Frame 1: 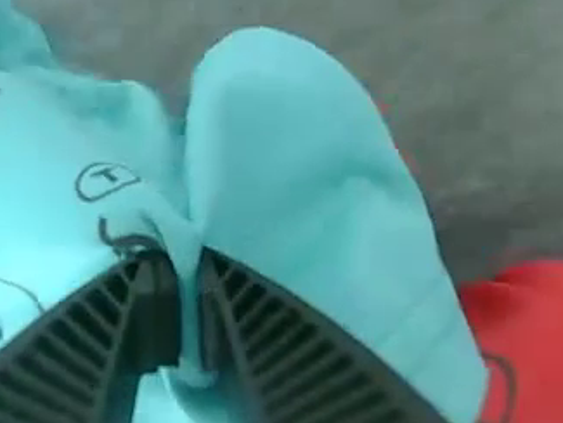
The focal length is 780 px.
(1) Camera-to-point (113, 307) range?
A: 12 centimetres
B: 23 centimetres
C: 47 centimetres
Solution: A: 12 centimetres
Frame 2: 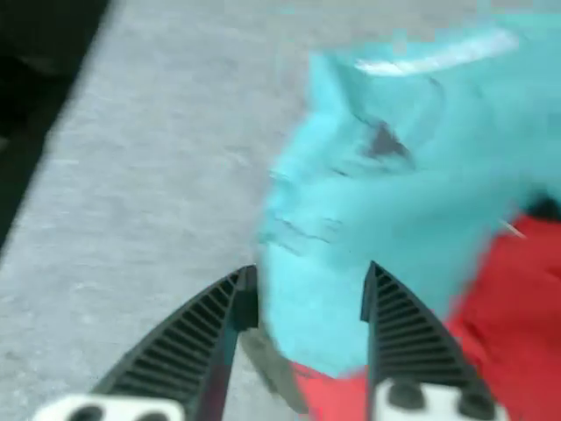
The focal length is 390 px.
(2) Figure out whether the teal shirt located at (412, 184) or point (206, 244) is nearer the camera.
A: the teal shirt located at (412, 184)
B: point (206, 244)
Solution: A: the teal shirt located at (412, 184)
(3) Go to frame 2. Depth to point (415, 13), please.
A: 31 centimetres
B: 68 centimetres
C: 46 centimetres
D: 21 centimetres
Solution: A: 31 centimetres
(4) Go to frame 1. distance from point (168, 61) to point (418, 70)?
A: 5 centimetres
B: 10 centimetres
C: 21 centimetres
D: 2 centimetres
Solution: B: 10 centimetres
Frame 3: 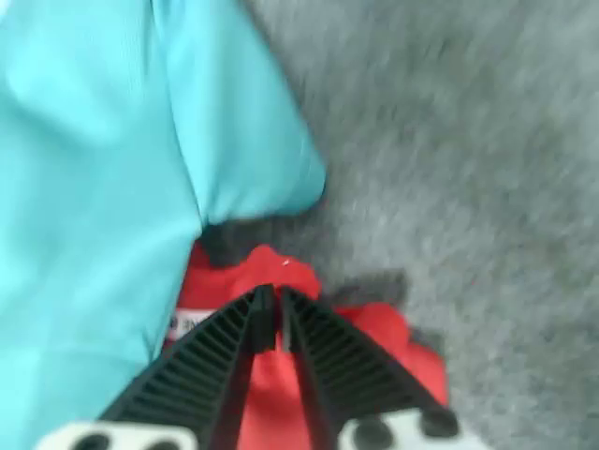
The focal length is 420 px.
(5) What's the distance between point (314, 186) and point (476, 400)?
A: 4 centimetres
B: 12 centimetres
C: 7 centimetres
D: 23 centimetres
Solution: B: 12 centimetres
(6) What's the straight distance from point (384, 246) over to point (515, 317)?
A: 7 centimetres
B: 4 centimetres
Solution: A: 7 centimetres
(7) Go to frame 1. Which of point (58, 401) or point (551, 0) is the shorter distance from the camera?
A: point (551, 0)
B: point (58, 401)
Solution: B: point (58, 401)
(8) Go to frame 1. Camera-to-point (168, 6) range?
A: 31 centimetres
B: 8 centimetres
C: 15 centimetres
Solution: A: 31 centimetres
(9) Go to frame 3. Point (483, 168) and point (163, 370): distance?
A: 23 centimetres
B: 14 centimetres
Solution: B: 14 centimetres
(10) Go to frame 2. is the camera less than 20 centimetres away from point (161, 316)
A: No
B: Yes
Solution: A: No
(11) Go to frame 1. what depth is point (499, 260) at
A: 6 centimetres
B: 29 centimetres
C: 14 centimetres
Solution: B: 29 centimetres
